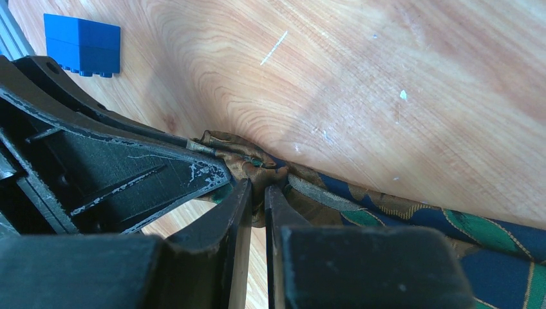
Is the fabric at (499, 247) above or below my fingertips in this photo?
below
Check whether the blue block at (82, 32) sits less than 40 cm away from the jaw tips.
yes
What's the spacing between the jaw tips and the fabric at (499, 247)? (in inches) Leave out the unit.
4.1
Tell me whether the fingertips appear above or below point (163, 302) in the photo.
above
